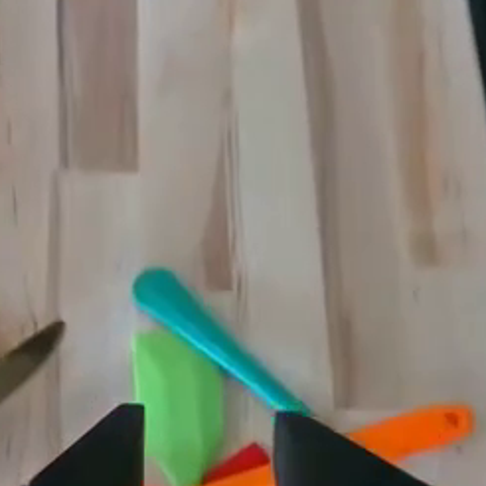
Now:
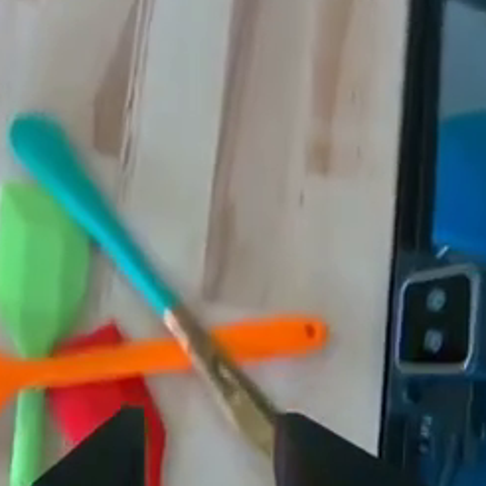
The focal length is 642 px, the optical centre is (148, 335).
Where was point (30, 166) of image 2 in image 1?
[156, 317]
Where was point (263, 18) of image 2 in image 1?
[342, 136]
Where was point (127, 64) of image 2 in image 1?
[225, 207]
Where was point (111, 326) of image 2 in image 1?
[253, 447]
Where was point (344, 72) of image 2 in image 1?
[432, 163]
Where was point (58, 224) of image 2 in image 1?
[188, 362]
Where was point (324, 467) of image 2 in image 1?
on the gripper
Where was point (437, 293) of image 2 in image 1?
out of view
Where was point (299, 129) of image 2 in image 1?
[398, 226]
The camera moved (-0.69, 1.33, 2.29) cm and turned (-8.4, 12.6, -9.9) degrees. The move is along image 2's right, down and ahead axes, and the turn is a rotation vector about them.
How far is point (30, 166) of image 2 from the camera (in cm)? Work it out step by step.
Same point in image 1: (156, 317)
Lens distortion: small
With the camera's turn undone = (156, 317) rotated by (8.4, -12.6, 9.9) degrees = (24, 210)
Disparity in y = 210 - 166 = 44 px
Pixels from centre = 210 - 335 = -125 px
Depth = (focal length · move down - pixels from centre · move ahead) / disparity = (642 · 1.33 - (-125) · 2.29) / 44 = (853.86 - (-286.25)) / 44 = 1140.11 / 44 = 25.9 cm
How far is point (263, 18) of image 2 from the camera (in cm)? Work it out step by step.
Same point in image 1: (342, 136)
Lens distortion: small
With the camera's turn undone = (342, 136) rotated by (8.4, -12.6, 9.9) degrees = (241, 65)
Disparity in y = 65 - 18 = 47 px
Pixels from centre = 65 - 335 = -270 px
Depth = (focal length · move down - pixels from centre · move ahead) / disparity = (642 · 1.33 - (-270) · 2.29) / 47 = (853.86 - (-618.3)) / 47 = 1472.16 / 47 = 31.3 cm
